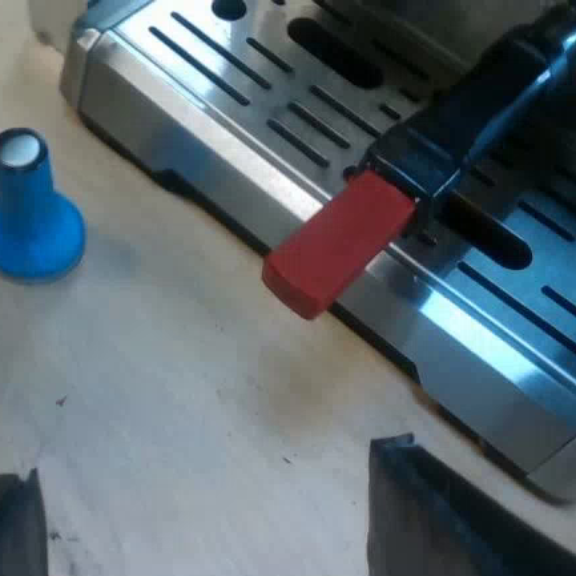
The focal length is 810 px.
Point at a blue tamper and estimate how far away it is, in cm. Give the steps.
Position in the image: (29, 213)
Edges: (32, 129), (32, 282)
Span in pixels = 282 − 129 = 153 px
Physical span ≈ 7.4 cm
Depth = focal length × physical span / span in pixels = 810 × 7.4 / 153 = 39.2 cm
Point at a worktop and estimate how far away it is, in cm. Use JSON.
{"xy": [146, 399], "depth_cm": 37.1}
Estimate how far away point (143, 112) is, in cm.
39.5
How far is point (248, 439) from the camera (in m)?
0.366
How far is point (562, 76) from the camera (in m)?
0.271
